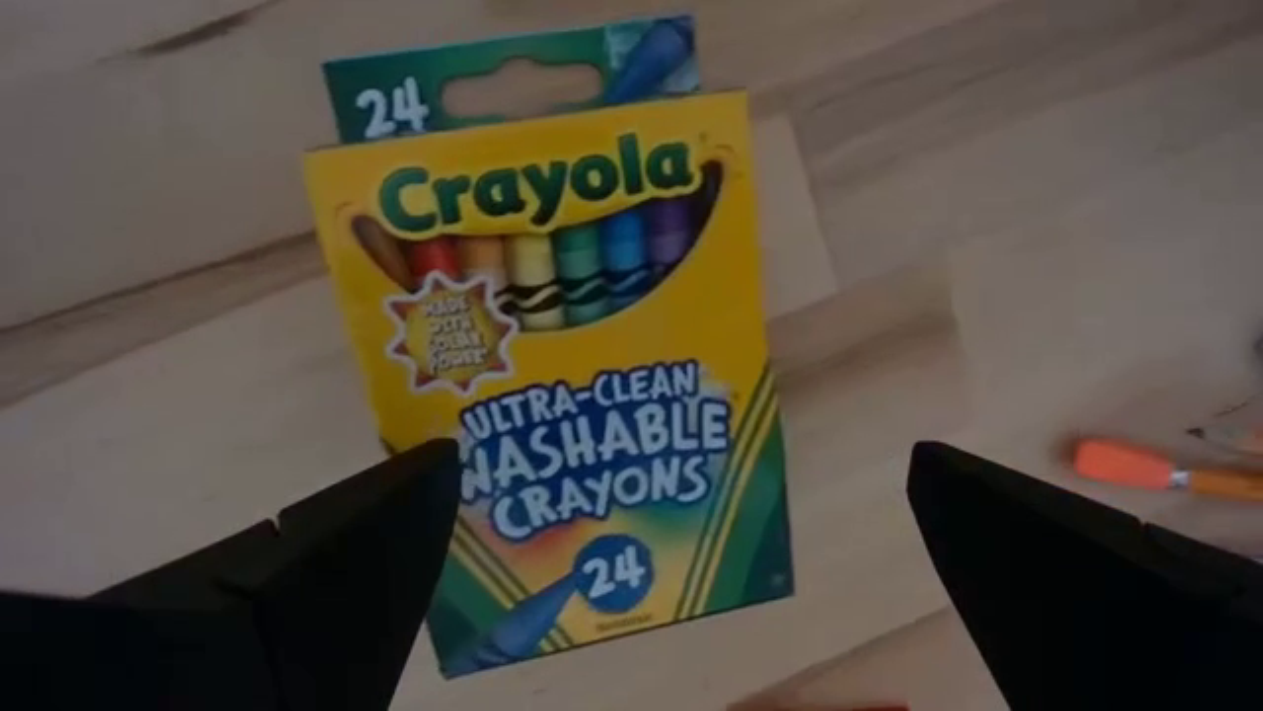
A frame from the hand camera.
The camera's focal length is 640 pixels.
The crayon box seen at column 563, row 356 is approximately 66 mm in width.
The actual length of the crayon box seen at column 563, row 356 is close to 110 mm.
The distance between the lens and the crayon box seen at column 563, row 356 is 104 mm.
